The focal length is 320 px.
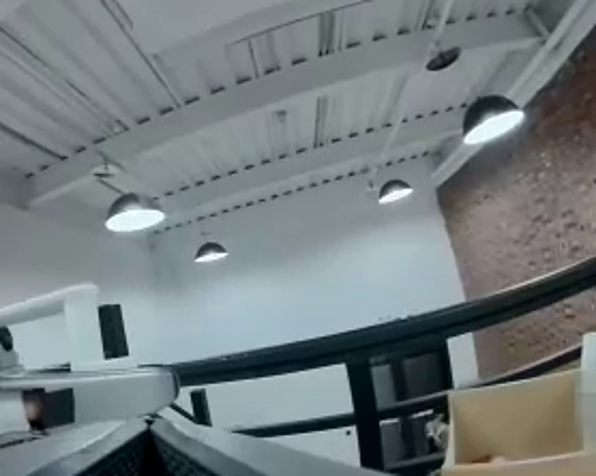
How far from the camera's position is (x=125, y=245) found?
485.2 cm

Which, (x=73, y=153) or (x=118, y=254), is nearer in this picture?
(x=73, y=153)

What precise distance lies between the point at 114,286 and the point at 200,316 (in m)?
1.973

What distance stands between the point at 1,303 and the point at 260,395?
15.223 feet

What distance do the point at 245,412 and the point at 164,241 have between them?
3640 mm

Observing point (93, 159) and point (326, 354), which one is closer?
point (326, 354)

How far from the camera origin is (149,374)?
152 mm

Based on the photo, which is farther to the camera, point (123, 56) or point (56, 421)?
point (123, 56)

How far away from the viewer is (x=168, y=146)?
2865 millimetres

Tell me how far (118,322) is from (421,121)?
4780 millimetres

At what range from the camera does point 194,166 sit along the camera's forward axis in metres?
4.109

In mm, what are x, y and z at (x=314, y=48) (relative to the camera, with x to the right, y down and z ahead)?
(232, -1613, 2750)

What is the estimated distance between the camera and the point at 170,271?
5925 millimetres

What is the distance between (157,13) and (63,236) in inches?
120.36

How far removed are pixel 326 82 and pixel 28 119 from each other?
260.3 cm

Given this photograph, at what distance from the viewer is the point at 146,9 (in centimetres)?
141.5

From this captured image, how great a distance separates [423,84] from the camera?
3959mm

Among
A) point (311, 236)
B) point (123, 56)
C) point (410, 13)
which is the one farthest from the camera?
point (311, 236)

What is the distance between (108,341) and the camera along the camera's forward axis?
1891mm

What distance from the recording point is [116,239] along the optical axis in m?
4.616

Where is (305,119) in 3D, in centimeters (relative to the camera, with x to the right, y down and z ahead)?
(13.9, -139.1, 392.0)

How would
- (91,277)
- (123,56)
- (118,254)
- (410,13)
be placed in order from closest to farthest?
1. (123,56)
2. (410,13)
3. (91,277)
4. (118,254)

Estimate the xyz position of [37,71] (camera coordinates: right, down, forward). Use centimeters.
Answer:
(-171.5, -127.7, 167.1)
